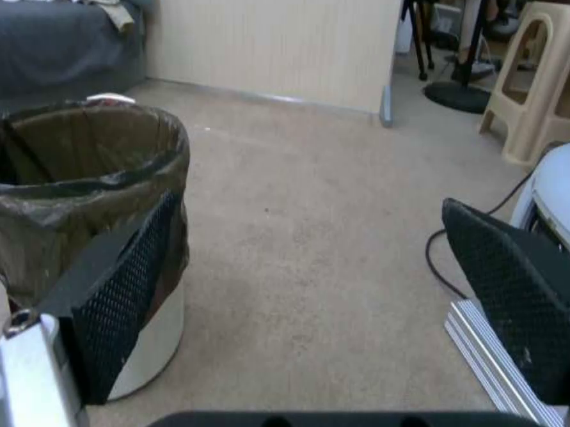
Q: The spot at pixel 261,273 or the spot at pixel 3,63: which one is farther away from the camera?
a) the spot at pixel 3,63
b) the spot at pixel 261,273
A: a)
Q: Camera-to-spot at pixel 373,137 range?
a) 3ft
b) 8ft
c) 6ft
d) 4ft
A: d)
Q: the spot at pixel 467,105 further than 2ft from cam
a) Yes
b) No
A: a)
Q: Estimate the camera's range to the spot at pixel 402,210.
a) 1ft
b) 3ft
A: b)
